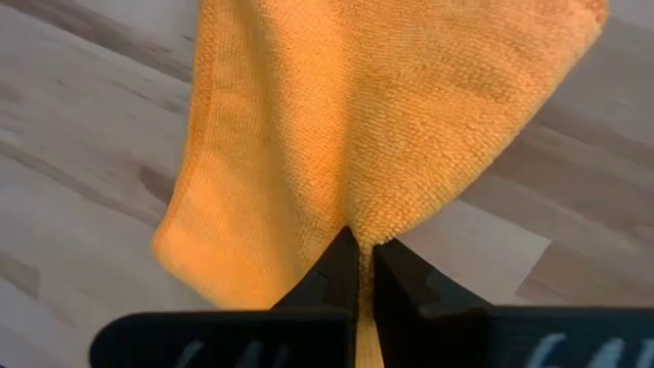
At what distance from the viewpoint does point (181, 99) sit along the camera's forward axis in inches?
7.09

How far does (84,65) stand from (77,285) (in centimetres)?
16.2

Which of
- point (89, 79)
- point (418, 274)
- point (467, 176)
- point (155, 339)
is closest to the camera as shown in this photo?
point (155, 339)

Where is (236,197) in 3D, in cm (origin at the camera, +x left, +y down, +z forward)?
(4.6, 0.7, 17.1)

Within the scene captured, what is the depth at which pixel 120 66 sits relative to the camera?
0.185 m

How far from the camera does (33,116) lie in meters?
0.212

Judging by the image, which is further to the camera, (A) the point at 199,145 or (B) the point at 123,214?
(B) the point at 123,214

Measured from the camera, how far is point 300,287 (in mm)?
66

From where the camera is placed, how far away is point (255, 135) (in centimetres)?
16.0

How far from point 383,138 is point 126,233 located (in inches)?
7.54

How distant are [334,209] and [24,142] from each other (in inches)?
8.92

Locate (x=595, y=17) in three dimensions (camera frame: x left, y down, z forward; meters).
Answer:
(-0.089, -0.055, 0.107)

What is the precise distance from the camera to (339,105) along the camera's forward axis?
0.441 ft

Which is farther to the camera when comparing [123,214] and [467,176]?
[123,214]

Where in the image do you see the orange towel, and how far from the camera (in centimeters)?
[361,217], 10.1 centimeters

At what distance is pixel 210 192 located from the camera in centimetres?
17.5

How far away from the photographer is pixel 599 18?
0.108m

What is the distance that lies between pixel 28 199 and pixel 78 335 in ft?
0.378
